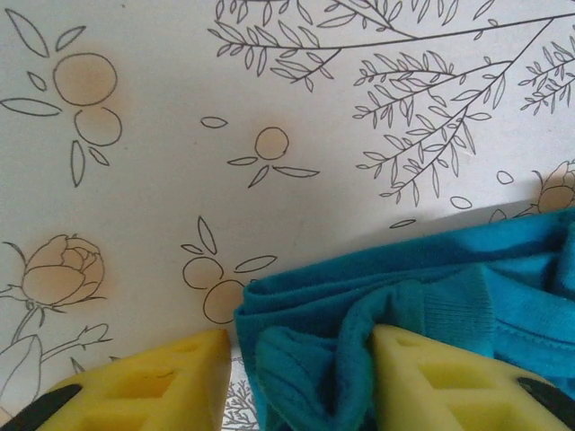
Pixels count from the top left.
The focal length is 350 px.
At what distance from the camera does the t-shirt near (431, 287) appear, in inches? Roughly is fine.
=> Somewhere near 4 inches.
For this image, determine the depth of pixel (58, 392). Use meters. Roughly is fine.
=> About 0.06 meters.
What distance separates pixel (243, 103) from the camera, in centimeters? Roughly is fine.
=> The camera is 8 centimeters from pixel (243, 103).
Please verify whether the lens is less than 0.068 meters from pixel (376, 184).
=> No
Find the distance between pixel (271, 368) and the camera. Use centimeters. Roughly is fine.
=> About 8 centimeters from the camera.
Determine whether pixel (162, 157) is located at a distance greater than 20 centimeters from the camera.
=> No
